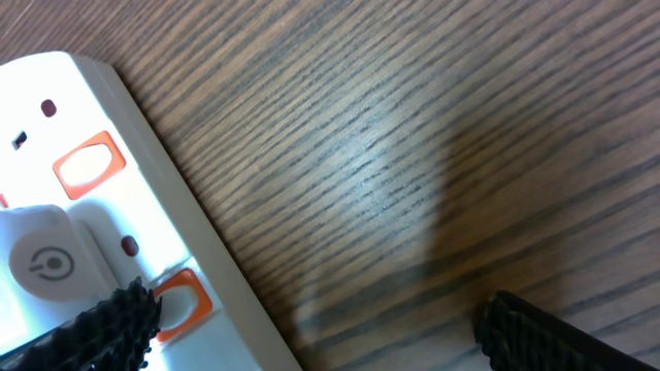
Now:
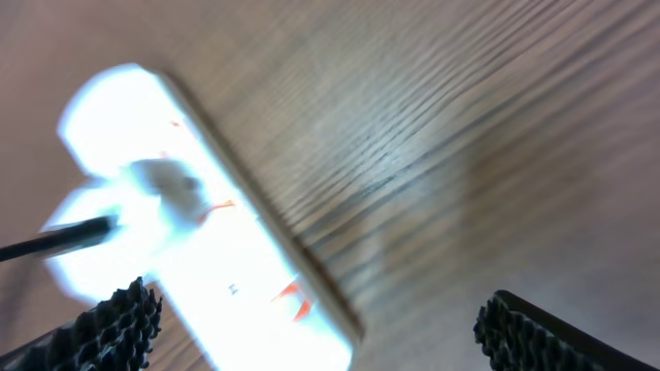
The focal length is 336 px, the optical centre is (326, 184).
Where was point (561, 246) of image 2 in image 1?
out of view
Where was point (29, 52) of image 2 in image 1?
out of view
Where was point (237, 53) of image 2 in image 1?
[213, 37]
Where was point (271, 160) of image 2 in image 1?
[257, 208]
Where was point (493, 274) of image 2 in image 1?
out of view
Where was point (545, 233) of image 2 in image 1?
out of view
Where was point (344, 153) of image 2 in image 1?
[376, 209]
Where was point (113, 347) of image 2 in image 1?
on the gripper
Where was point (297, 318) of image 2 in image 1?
out of view
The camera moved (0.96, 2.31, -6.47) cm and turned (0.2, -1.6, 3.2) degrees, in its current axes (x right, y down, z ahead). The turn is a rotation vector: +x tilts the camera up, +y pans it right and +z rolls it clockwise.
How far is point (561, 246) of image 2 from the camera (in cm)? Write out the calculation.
Same point in image 1: out of view, so can't triangulate
Depth by eye ≈ 14.3 cm
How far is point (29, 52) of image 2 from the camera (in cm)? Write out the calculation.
Same point in image 1: out of view, so can't triangulate
Depth by eye ≈ 23.3 cm
